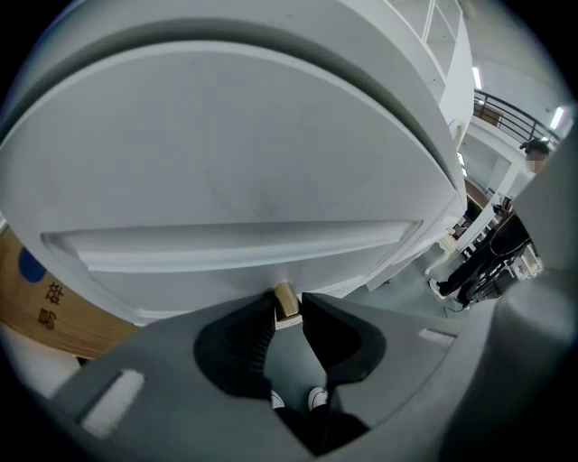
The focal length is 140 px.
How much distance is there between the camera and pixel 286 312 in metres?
0.092

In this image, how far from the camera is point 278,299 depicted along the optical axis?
0.313ft
